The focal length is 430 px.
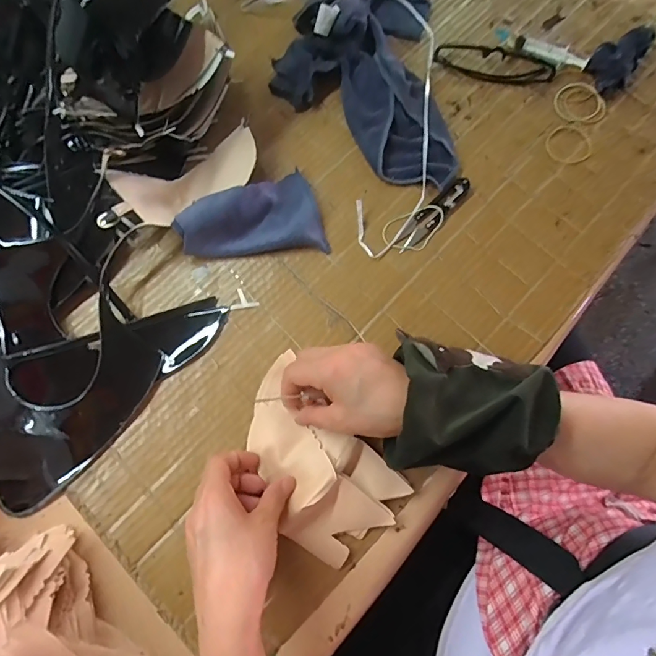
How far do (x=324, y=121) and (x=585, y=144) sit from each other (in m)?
0.289

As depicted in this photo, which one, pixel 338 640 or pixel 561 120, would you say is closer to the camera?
pixel 338 640

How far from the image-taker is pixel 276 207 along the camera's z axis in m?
0.454

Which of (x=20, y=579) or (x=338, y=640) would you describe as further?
(x=338, y=640)

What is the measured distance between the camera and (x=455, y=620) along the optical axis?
14.40 inches

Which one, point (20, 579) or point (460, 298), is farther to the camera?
point (460, 298)

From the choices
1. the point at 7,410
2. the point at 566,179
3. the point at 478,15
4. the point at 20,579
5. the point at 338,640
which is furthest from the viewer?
the point at 478,15

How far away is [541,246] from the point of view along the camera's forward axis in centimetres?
44.0

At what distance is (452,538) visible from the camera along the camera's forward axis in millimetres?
484

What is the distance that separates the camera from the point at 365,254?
1.450 feet

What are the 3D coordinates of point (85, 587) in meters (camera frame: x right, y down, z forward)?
(-0.200, 0.214, 0.355)

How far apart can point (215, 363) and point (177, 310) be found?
0.216ft

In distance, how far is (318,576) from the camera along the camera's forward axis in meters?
0.371

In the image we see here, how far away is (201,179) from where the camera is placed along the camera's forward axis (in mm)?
451

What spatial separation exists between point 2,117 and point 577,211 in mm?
579

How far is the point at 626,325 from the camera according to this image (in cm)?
127.3

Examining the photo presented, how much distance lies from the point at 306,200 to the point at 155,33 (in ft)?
0.622

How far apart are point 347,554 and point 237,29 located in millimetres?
581

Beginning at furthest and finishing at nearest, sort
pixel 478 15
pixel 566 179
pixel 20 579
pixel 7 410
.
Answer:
pixel 478 15
pixel 566 179
pixel 7 410
pixel 20 579

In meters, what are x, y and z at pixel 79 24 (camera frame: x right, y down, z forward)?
(-0.196, -0.239, 0.338)

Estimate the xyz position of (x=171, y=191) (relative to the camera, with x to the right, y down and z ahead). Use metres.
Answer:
(-0.166, -0.144, 0.454)

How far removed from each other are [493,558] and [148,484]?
0.313 m

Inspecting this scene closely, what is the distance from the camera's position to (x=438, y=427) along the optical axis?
0.301 metres
